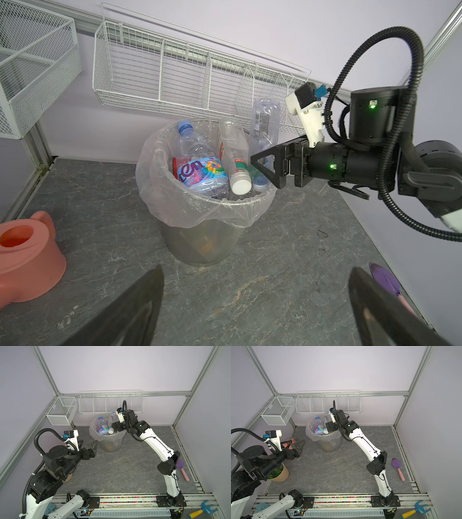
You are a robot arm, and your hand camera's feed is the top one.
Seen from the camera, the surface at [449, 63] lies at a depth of 58.6 cm.
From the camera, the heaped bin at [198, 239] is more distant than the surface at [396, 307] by 37.5 cm.
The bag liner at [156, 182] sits 34.7 cm from the camera.
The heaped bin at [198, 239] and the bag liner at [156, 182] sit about 16.1 cm from each other.
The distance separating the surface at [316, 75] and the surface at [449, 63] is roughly 45.9 cm.
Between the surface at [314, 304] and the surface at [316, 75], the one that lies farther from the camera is the surface at [316, 75].
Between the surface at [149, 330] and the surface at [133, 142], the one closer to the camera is the surface at [149, 330].
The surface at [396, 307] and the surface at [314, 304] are 57.9 cm apart.
